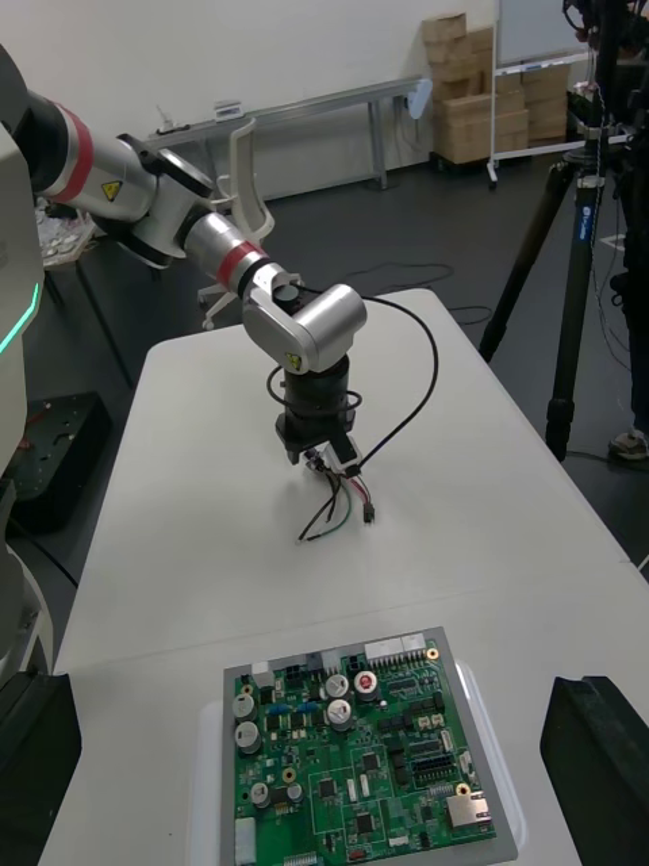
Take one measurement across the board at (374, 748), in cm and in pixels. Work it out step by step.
Actual size ≈ 18.3 cm
Edge pixels: (229, 762), (477, 739)
Size in the image = √((477 − 229)² + (762 − 739)²) = 249 px
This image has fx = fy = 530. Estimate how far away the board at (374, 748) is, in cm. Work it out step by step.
Distance = focal length × actual size ÷ size in the image = 530 × 18.3 ÷ 249 = 39.0 cm
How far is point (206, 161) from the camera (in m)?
4.632
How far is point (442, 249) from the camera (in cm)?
352.9
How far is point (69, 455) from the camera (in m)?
2.048
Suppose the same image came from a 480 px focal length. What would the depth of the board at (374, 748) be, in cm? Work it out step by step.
Distance = focal length × actual size ÷ size in the image = 480 × 18.3 ÷ 249 = 35.3 cm
